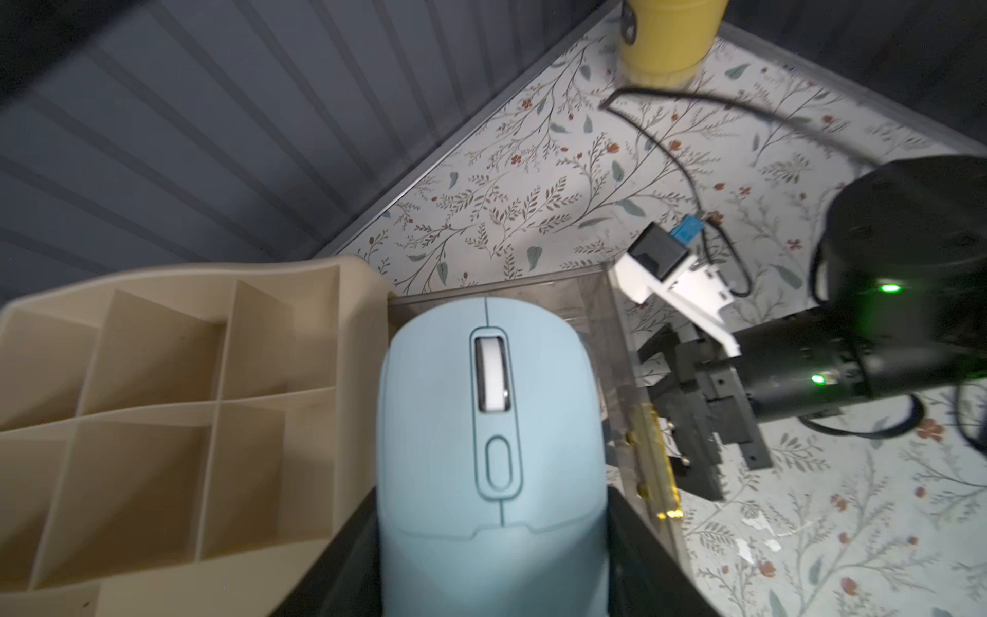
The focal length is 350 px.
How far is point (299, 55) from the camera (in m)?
0.353
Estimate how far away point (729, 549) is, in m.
0.300
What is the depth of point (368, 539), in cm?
7.8
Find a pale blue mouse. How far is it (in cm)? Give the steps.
Pixel: (491, 428)
Edge pixels: (376, 457), (603, 457)
Size in pixels = 603 − 376 = 227 px
Real size ≈ 5.2 cm
Depth = focal length × real size / size in pixels = 350 × 5.2 / 227 = 8.0 cm
